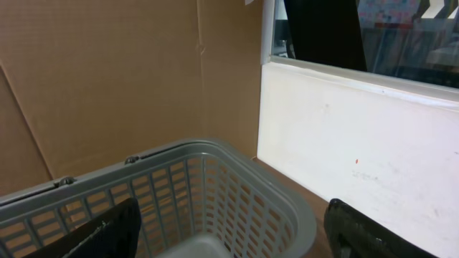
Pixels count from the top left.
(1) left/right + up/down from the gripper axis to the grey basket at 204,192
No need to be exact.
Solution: left 2 inches / down 10 inches
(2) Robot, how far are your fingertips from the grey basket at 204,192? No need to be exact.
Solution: 16 inches
